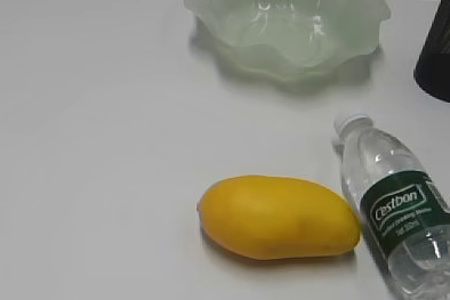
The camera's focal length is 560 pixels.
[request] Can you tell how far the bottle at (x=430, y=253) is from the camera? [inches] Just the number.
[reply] 15.4
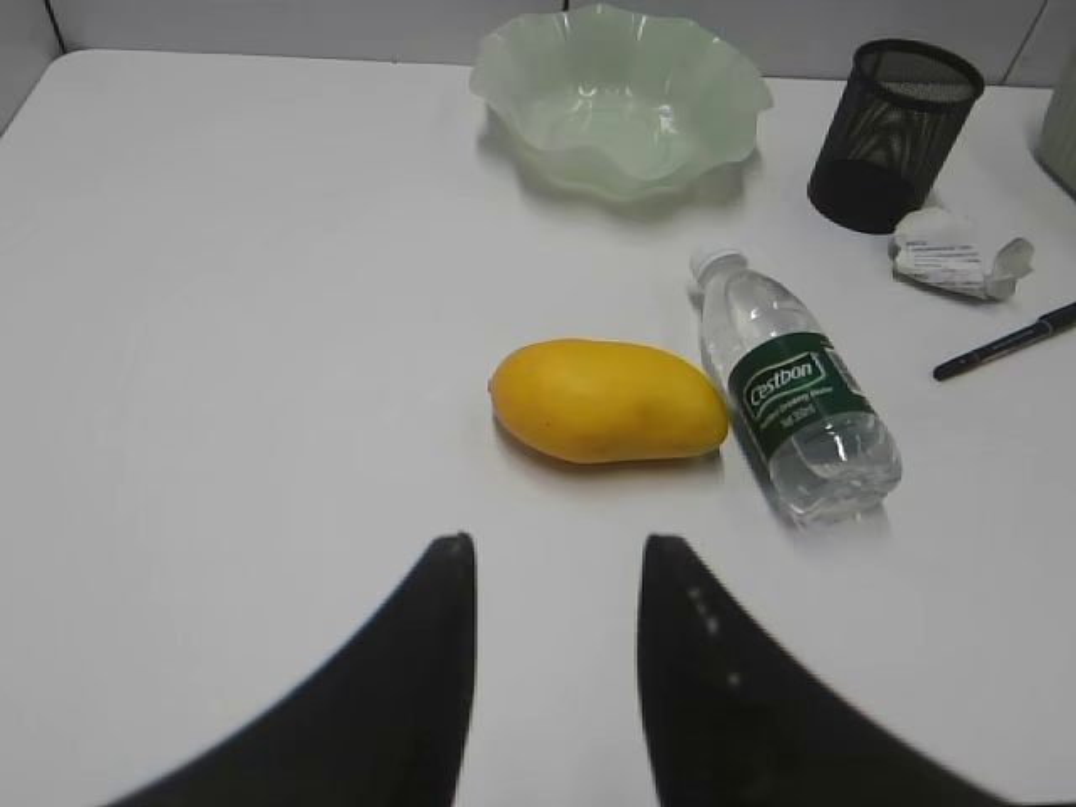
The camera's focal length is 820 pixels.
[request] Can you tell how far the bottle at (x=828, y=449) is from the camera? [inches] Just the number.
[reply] 15.5
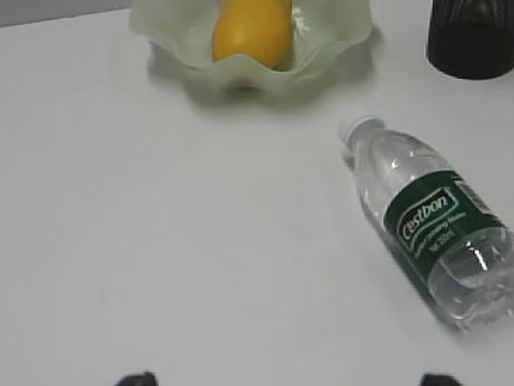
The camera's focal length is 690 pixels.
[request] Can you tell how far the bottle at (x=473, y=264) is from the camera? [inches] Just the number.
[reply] 15.5
